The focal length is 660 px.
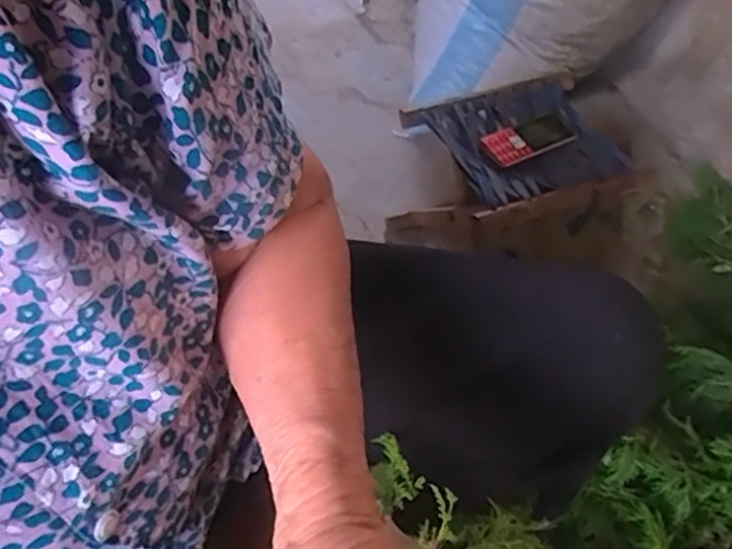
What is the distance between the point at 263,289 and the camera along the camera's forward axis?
0.311m

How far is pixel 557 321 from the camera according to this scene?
0.419 m

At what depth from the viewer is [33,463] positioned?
0.256 metres

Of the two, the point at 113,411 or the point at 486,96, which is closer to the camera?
the point at 113,411

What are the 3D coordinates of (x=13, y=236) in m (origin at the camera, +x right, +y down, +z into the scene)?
(-0.114, -0.012, 0.213)

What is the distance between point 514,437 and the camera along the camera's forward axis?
43.7 centimetres

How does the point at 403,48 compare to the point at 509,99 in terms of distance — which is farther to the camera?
the point at 403,48

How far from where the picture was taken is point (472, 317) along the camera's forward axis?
443 millimetres

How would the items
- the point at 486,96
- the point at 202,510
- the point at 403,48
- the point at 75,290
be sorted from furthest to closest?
the point at 403,48 → the point at 486,96 → the point at 202,510 → the point at 75,290

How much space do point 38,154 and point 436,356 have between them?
30.5cm

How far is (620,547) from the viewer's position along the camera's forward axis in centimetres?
72.6

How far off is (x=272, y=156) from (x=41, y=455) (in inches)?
6.09

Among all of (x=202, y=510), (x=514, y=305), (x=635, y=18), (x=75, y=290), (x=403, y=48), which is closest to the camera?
(x=75, y=290)

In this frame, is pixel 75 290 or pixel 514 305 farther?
pixel 514 305

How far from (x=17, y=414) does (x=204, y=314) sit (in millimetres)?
86

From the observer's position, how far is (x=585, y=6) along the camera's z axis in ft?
3.274

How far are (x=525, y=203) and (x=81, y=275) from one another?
1.995 feet

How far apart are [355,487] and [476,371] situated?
0.194m

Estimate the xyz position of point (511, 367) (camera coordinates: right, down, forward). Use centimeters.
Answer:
(9.6, 6.1, 43.4)

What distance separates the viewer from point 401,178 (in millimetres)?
1136

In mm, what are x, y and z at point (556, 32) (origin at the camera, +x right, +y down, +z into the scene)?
(302, -384, 1041)

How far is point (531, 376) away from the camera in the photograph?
42.8 cm

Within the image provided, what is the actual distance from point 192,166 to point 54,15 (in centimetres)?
6.9
